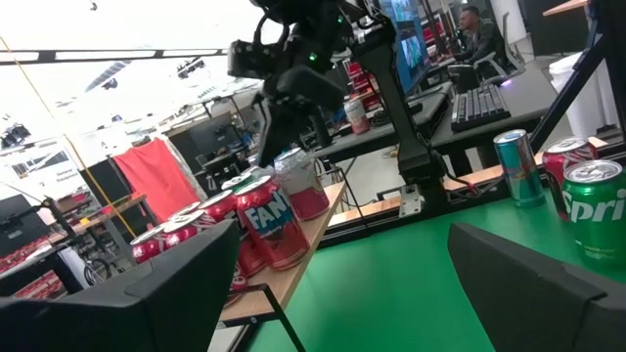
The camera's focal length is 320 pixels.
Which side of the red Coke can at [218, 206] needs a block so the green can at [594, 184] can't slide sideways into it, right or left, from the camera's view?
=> right
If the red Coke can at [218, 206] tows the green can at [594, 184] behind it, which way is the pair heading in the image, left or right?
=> left
